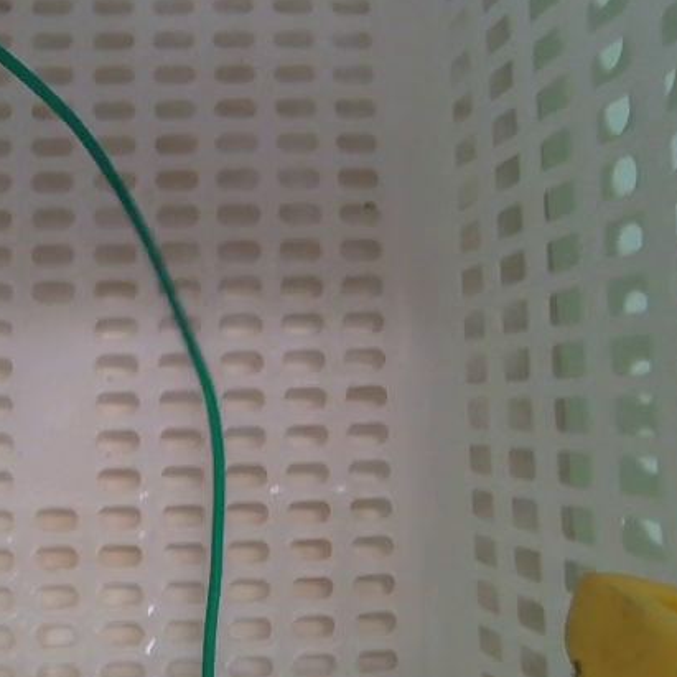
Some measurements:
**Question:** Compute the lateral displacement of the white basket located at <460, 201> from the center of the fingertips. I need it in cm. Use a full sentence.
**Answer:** Seen from the wrist camera, the white basket located at <460, 201> is offset from the fingertips by 5.2 centimetres right.

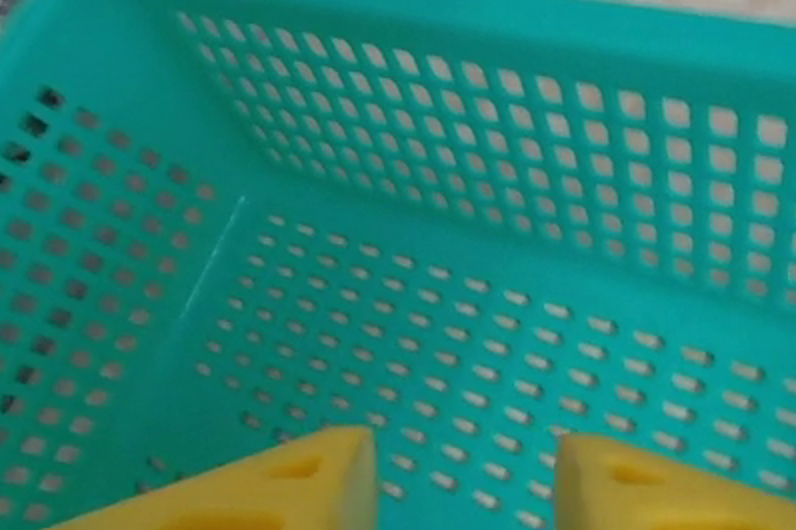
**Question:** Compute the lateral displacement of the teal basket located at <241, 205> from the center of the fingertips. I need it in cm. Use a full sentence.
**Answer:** Seen from the wrist camera, the teal basket located at <241, 205> is offset from the fingertips by 9.0 centimetres left.

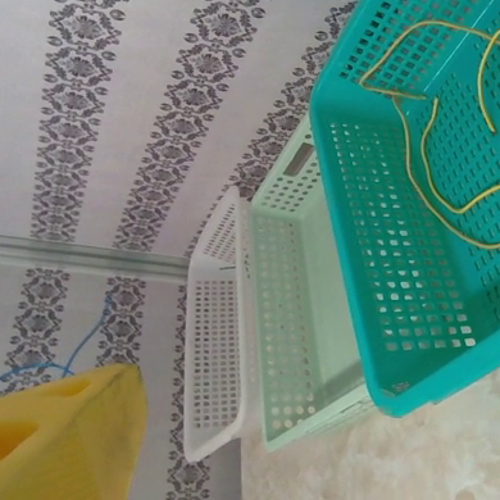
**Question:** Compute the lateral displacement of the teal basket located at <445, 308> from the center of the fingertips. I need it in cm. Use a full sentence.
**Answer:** Seen from the wrist camera, the teal basket located at <445, 308> is offset from the fingertips by 10.1 centimetres right.

